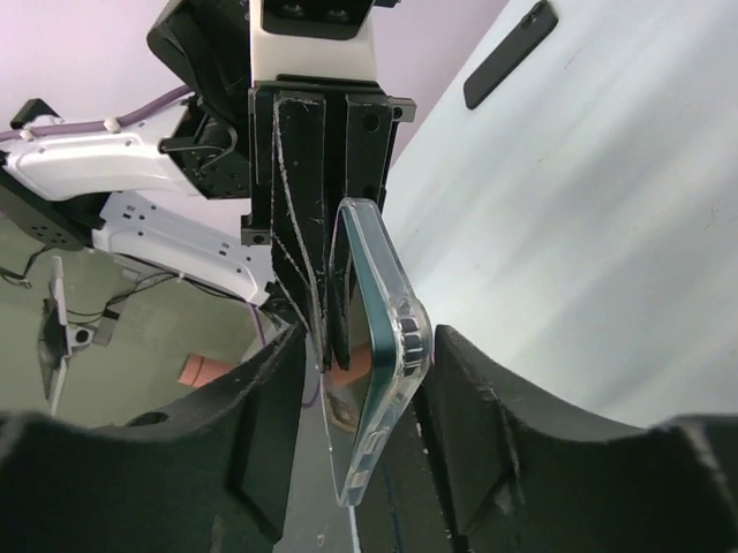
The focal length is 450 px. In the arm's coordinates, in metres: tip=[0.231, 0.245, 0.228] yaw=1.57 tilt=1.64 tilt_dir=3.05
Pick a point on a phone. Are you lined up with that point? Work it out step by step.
Phone: at (385, 331)
Going straight down, the gripper lands at: (691, 483)
Offset right in the image ≈ 0.015 m, after correcting for the viewing angle (in raw pixels, the point is left of the landing spot)
Offset up in the image ≈ -0.013 m, after correcting for the viewing angle (in raw pixels, the point is above the landing spot)
Image right, in the arm's axes = (cos(yaw), sin(yaw)) = (cos(1.57), sin(1.57)) = (0.001, 1.000)
Image up, in the arm's axes = (-sin(yaw), cos(yaw)) = (-1.000, 0.001)
Move = offset right × image right + offset up × image up = 0.015 × (0.001, 1.000) + (-0.013) × (-1.000, 0.001) = (0.013, 0.015) m
Target = tip + move = (0.231, 0.245) + (0.013, 0.015) = (0.244, 0.260) m
Distance to move = √(0.013² + 0.015²) = 0.01985 m
Lined up (within 0.02 m)? 0.01985 < 0.02, so yes
